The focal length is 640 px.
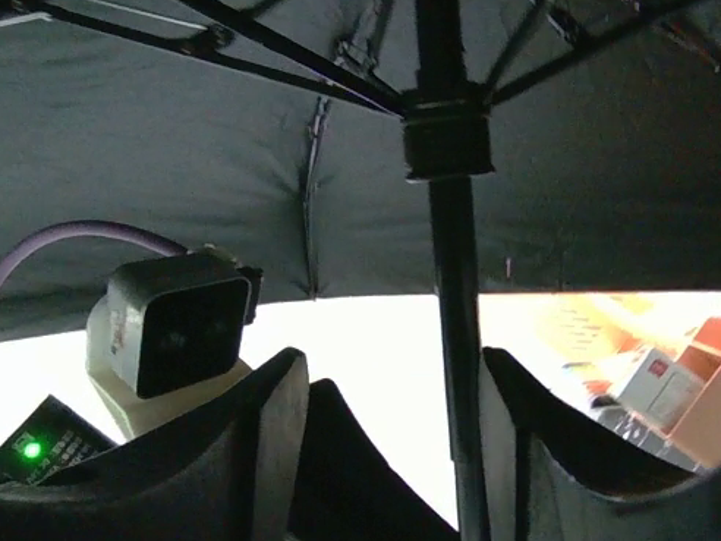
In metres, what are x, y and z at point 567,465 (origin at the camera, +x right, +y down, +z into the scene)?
(0.025, 0.024, 0.074)

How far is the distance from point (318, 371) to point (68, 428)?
55.8 centimetres

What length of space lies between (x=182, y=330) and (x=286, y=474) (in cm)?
10.9

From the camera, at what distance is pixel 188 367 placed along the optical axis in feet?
0.758

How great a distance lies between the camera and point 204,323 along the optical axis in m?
0.228

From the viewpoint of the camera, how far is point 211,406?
10.8cm

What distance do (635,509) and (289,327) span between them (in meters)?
0.772

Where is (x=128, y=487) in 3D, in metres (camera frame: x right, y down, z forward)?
(-0.024, 0.023, 0.069)

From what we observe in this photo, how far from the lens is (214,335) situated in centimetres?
23.3

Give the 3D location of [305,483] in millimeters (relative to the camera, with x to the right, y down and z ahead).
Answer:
(-17, 67, 202)

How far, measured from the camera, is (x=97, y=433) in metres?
0.263

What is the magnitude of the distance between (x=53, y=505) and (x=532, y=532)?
5.8 centimetres

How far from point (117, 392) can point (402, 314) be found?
0.608 meters

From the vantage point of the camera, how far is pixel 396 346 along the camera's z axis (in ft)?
2.664

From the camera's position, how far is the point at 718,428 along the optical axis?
0.493 m

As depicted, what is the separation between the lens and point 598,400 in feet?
1.851

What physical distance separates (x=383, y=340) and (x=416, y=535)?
620 mm

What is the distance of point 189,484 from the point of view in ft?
0.247
